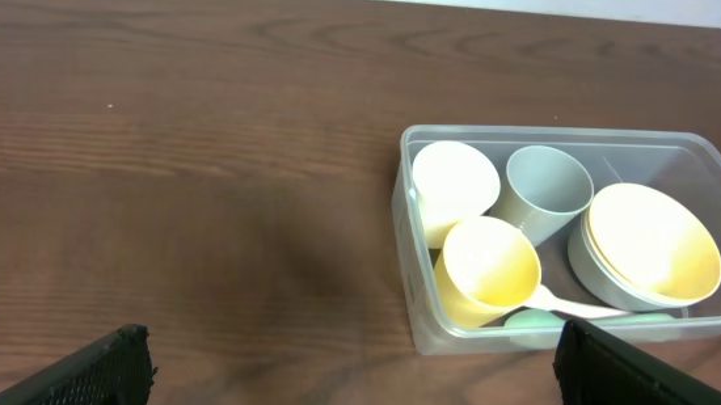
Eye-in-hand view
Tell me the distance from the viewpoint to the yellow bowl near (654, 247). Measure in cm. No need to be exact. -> The depth of the yellow bowl near (654, 247) is 40 centimeters.
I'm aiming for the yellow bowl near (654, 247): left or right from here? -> Measured against the claw, the yellow bowl near (654, 247) lies right.
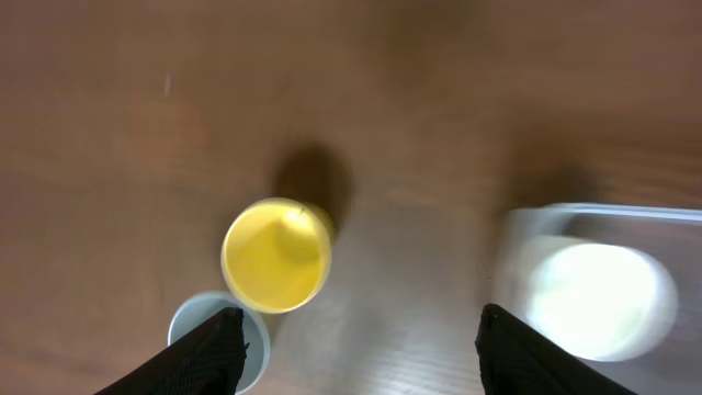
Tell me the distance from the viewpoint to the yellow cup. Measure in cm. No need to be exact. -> The depth of the yellow cup is 32 centimeters.
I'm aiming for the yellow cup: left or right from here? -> Measured against the claw, the yellow cup lies left.
